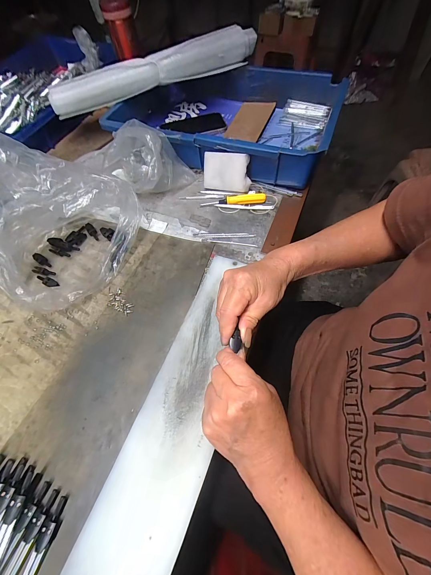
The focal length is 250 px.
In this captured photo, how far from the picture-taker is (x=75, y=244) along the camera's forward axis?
1.362ft

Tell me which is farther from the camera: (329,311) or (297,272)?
(329,311)

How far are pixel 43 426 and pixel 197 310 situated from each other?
0.225m

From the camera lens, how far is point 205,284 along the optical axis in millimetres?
368

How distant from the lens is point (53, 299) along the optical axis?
0.371m

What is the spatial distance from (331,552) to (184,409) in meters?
0.168

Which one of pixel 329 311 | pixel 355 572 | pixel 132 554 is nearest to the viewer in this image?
pixel 355 572

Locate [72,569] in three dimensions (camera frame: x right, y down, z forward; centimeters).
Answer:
(-12.9, 25.5, 22.5)

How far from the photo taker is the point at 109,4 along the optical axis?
1.527ft

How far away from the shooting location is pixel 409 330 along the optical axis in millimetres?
195

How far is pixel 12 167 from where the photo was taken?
338 mm

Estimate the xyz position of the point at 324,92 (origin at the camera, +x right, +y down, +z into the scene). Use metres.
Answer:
(0.227, -0.406, 0.518)

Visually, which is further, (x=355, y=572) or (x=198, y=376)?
(x=198, y=376)

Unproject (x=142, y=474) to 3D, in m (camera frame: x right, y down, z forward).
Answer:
(-0.076, 0.195, 0.259)

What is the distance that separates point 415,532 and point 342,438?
75mm

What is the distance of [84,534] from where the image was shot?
0.782 ft

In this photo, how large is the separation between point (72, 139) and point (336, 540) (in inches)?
29.03

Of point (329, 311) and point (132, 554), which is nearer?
point (132, 554)

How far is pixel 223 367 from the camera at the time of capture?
23.7 centimetres

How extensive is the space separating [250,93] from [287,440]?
0.673 metres

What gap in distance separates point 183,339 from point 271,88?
581mm

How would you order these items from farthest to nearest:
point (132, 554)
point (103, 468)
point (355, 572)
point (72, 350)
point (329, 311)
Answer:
1. point (329, 311)
2. point (72, 350)
3. point (103, 468)
4. point (132, 554)
5. point (355, 572)

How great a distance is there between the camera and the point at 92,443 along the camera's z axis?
0.281 metres
